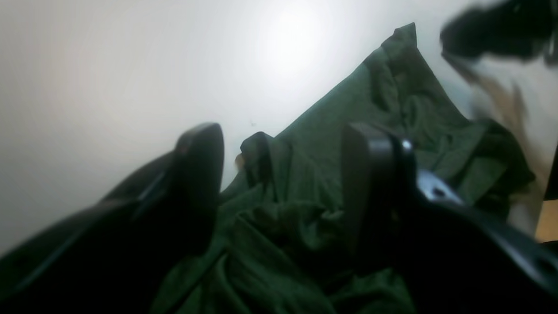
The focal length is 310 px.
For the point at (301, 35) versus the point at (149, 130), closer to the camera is the point at (149, 130).
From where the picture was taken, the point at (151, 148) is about 0.232 m away.
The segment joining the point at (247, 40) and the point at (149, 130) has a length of 0.130 m.
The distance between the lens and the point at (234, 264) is 0.201 m.
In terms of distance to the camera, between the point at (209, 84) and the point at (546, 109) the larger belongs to the point at (546, 109).
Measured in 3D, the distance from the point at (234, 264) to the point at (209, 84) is 0.149 m.
